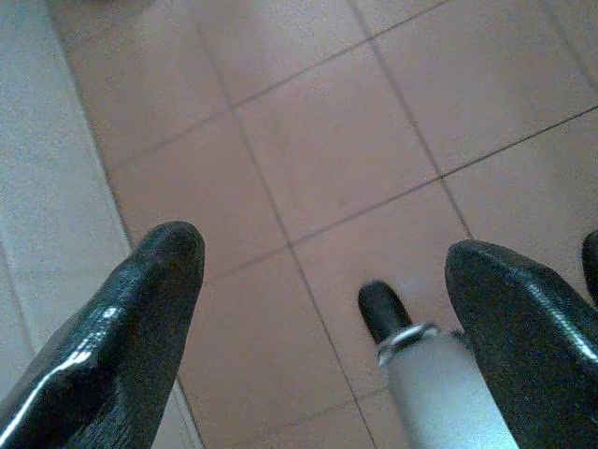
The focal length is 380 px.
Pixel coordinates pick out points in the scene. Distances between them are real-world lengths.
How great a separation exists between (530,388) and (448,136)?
67.4 cm

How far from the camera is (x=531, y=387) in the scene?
0.07 meters

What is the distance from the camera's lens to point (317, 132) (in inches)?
28.79

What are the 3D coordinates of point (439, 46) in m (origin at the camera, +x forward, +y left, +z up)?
(0.701, -0.252, 0.327)

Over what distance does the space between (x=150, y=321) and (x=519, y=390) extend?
0.07m

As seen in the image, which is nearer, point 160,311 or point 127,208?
point 160,311

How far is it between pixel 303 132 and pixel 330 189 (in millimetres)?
125

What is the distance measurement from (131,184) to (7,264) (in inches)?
14.34

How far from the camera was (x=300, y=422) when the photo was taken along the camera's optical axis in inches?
27.35

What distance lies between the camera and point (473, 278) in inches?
3.51

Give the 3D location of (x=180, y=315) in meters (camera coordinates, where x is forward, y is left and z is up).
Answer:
(0.084, 0.027, -0.020)

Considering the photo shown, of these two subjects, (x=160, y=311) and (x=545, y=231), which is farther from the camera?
(x=545, y=231)

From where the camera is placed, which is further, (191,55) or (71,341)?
(191,55)

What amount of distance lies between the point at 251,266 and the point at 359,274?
0.675 feet

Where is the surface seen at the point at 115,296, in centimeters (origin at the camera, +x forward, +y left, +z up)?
(6.4, 3.2, -1.2)

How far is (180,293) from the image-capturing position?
3.28 inches

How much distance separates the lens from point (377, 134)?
2.320 ft

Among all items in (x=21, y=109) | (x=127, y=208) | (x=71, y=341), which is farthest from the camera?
(x=127, y=208)

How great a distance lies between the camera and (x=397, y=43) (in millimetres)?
718

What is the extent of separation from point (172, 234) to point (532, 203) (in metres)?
0.70

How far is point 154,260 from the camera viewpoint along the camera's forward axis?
0.07 m

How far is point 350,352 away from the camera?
68.7 cm

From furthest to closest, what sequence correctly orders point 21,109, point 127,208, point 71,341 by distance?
1. point 127,208
2. point 21,109
3. point 71,341
